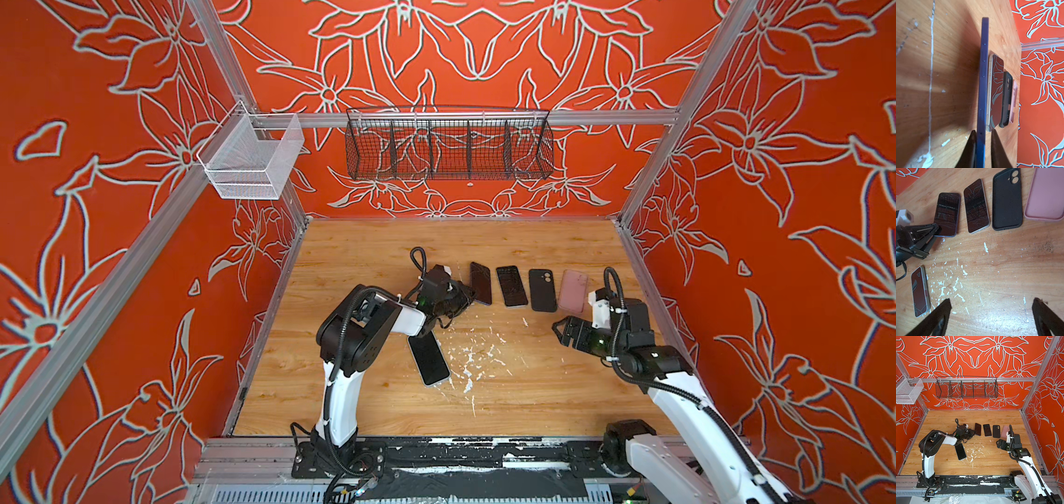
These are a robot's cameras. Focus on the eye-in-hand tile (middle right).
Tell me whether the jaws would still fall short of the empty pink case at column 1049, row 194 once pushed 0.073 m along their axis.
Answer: Yes
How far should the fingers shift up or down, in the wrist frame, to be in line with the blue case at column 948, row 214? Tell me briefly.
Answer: I'd say 0.044 m up.
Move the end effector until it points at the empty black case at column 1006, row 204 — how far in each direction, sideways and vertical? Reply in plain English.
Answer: 0.040 m right and 0.076 m up to line up with the empty black case at column 1006, row 204.
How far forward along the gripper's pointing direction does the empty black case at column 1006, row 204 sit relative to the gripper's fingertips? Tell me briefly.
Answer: 0.189 m forward.
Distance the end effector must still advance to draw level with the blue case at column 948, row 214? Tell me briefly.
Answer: It's 0.260 m.
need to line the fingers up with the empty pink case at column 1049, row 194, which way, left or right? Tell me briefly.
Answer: The answer is right.
